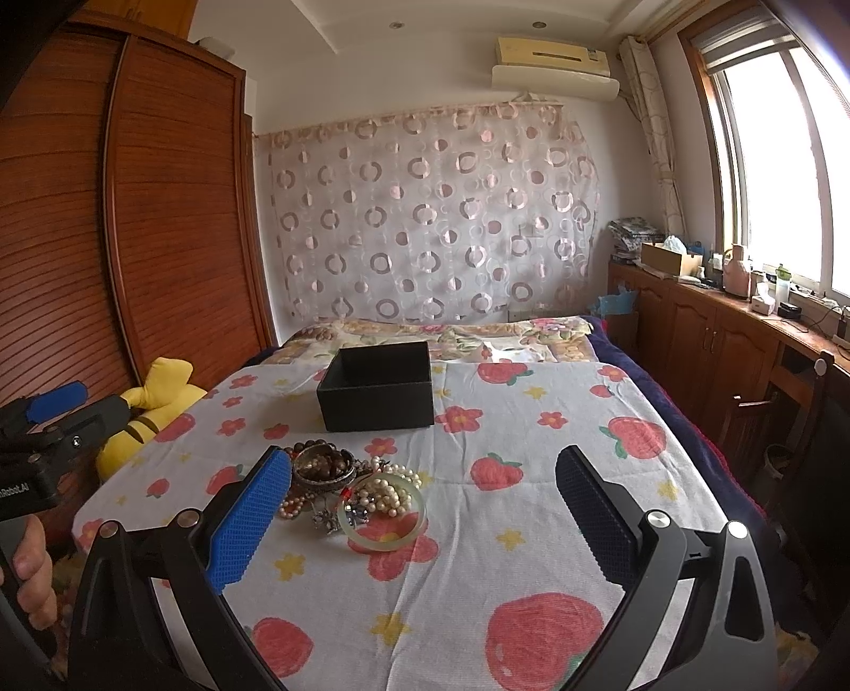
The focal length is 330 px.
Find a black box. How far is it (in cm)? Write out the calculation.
Location: (376, 402)
Endpoints: (317, 391), (431, 383)
Size in pixels = sqrt((431 - 317)^2 + (391 - 383)^2) = 114 px
Actual size ≈ 12.5 cm
Distance = focal length * actual size / size in pixels = 330 * 12.5 / 114 = 36.2 cm
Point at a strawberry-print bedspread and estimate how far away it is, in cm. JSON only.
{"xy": [500, 596], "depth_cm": 17.1}
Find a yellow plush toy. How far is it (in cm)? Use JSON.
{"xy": [166, 394], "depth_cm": 60.5}
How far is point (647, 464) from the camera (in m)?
0.26
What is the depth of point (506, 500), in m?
0.25
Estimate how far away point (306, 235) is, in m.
2.10
